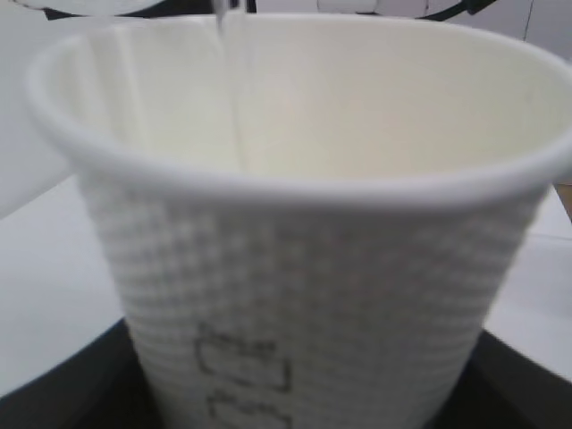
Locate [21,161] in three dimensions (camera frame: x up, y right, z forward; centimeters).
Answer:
(4.4, -30.4, 51.1)

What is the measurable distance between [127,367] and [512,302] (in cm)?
37.2

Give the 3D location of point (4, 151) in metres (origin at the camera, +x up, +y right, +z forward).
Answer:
(0.053, -0.308, 0.487)

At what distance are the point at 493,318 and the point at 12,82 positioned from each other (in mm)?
524

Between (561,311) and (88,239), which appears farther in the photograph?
(88,239)

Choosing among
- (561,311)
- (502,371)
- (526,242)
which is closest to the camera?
(502,371)

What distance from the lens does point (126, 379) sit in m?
0.07

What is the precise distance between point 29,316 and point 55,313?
0.81 inches

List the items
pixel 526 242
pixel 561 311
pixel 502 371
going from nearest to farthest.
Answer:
pixel 502 371, pixel 561 311, pixel 526 242

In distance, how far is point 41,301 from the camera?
0.37 metres

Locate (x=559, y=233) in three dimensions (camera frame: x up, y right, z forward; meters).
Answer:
(-0.035, 0.280, 0.456)

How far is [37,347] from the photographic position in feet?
1.08

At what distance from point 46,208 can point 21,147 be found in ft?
0.24

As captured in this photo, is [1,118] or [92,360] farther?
[1,118]

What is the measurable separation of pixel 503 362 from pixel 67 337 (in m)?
0.34

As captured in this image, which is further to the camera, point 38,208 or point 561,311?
point 38,208

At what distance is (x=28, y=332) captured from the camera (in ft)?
1.12

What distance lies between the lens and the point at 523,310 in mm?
360

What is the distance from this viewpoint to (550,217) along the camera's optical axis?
0.48 meters

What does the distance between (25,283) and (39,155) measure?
202 mm

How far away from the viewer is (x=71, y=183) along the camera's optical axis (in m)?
0.57

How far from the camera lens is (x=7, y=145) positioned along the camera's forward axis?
1.606 feet

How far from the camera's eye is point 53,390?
0.206 ft
